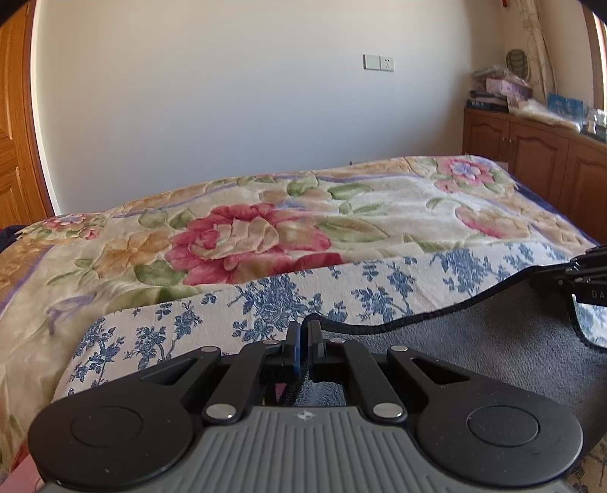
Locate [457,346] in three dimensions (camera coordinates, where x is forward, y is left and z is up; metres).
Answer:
(0.201, -0.124, -0.068)

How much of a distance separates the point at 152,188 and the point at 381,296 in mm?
1439

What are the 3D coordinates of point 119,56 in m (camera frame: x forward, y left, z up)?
(0.889, 0.939, 1.040)

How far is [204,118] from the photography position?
1.199 meters

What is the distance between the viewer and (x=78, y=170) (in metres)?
1.140

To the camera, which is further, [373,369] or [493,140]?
[493,140]

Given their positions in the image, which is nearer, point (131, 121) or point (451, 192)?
point (451, 192)

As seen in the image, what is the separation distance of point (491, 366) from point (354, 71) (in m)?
1.474

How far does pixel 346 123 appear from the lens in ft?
4.390

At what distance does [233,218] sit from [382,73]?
127.5cm

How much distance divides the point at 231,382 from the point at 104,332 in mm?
269

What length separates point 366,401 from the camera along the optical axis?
6.3 cm

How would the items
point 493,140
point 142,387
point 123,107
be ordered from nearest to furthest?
point 142,387 → point 123,107 → point 493,140

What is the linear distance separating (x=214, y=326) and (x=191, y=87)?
1328 millimetres

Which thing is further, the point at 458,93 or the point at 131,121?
the point at 458,93

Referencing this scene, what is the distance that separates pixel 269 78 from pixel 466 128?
1194 mm

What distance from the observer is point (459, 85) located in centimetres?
126.8

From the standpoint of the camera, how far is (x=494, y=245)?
1.099 ft

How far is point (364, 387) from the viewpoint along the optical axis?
0.229ft

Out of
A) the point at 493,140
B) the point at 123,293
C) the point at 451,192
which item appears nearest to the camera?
the point at 123,293

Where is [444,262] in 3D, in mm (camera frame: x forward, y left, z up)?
(311, -166, 0)

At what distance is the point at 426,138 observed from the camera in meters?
1.437

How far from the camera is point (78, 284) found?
1.150ft
